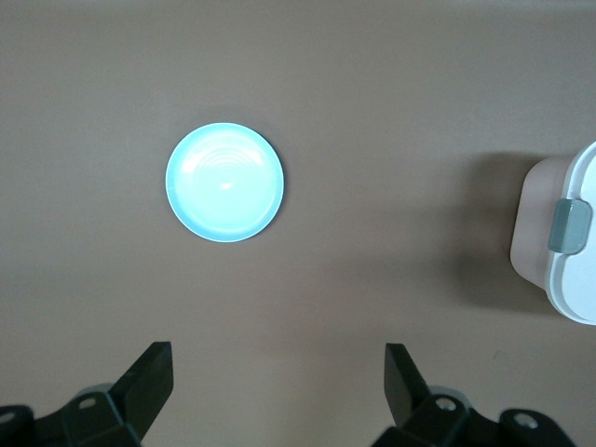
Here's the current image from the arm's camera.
Operator: I want to know how far the spot at pixel (37,69) is from the camera. I need it in cm. Tell me briefly.
Robot: From the viewpoint of this photo, the spot at pixel (37,69) is 56.4cm away.
Operator: Can you tell how far the spot at pixel (303,133) is from the camera? I need it in cm. Tell me briefly.
Robot: The spot at pixel (303,133) sits 57.0cm from the camera.
Operator: Please tell me the depth of the spot at pixel (61,323) as seen from the camera. I need it in cm. Tell me briefly.
Robot: In this image, the depth of the spot at pixel (61,323) is roughly 62.0cm.
Operator: The spot at pixel (345,408) — depth? I need it in cm. Tell me briefly.
Robot: The spot at pixel (345,408) has a depth from the camera of 63.1cm.
